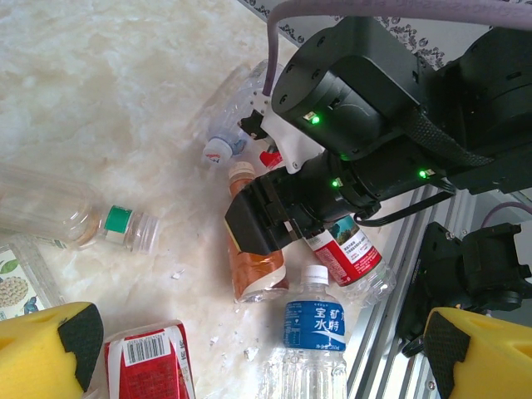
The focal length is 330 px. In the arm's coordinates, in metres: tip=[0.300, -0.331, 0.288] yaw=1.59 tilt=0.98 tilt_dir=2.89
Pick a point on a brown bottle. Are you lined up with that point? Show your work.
Brown bottle: pixel (259, 276)
Spot straight below the gripper: (169, 350)
Gap right in the picture ≈ 0.077 m
Gap up in the picture ≈ 0.069 m
Picture right, in the arm's axes = (cos(yaw), sin(yaw)) = (cos(1.59), sin(1.59)) = (-0.019, 1.000)
Picture up, in the arm's axes = (-sin(yaw), cos(yaw)) = (-1.000, -0.019)
Move = gap right × picture right + gap up × picture up = 0.077 × (-0.019, 1.000) + 0.069 × (-1.000, -0.019) = (-0.070, 0.076) m
Target = tip + move = (0.300, -0.331) + (-0.070, 0.076) = (0.230, -0.255) m
Distance to move = √((-0.070)² + 0.076²) = 0.103 m
Lined up (within 0.02 m)? 0.103 ≥ 0.02, so no
